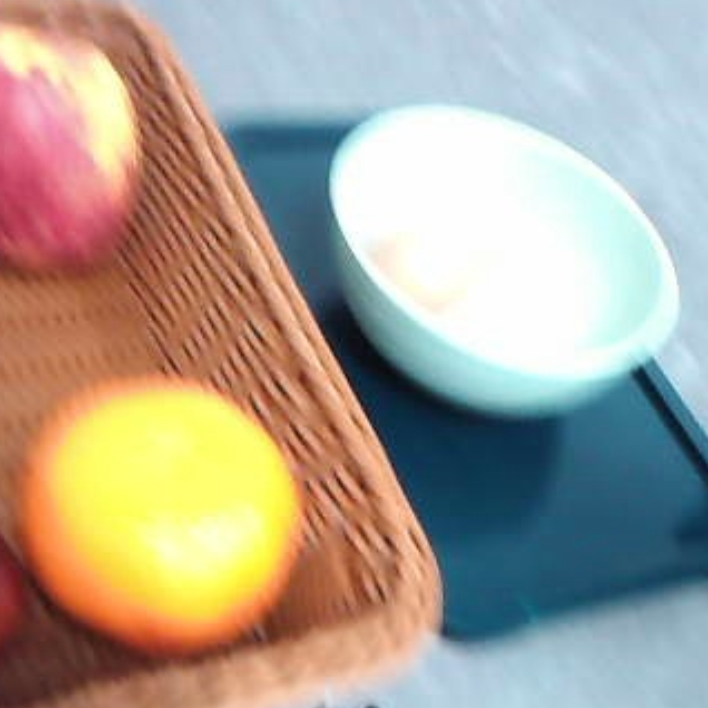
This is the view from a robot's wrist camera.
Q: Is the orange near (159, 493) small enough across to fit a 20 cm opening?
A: yes
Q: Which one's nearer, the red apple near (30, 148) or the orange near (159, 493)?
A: orange
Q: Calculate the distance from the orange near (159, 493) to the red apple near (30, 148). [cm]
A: 13.7
